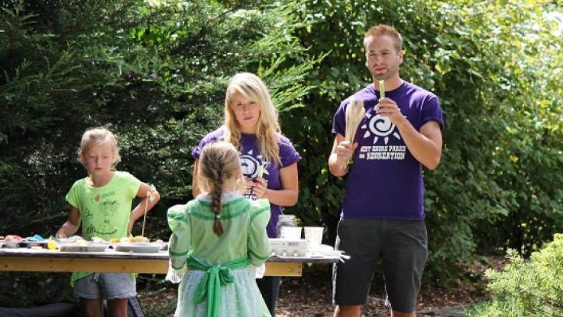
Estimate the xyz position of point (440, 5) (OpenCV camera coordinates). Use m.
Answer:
(1.29, -1.24, 11.47)

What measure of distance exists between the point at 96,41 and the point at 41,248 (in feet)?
8.02

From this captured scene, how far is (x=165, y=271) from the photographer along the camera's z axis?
5643mm

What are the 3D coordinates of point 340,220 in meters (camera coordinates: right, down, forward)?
(0.27, 0.28, 6.43)

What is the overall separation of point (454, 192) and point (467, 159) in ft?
1.41

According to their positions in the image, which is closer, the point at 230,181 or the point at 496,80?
the point at 230,181

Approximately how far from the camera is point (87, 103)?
26.5 ft

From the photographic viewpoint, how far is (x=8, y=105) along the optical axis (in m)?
7.72

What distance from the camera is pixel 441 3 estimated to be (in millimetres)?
11574

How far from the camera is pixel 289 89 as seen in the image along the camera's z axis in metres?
8.92

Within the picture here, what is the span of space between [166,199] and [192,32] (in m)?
1.20

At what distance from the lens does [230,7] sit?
9.32m

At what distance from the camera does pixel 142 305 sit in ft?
30.3

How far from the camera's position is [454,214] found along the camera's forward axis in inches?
443

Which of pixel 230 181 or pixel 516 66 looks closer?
pixel 230 181

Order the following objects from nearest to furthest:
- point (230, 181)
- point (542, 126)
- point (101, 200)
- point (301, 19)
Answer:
point (230, 181)
point (101, 200)
point (301, 19)
point (542, 126)

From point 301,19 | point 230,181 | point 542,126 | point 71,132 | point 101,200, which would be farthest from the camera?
point 542,126

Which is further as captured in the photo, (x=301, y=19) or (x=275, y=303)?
(x=301, y=19)

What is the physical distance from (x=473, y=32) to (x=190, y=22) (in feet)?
10.8

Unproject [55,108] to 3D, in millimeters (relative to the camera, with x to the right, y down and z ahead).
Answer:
(-1285, -282, 8052)

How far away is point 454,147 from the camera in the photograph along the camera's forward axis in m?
11.2

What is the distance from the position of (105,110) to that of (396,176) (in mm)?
2778

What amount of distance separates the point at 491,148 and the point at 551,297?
14.6ft
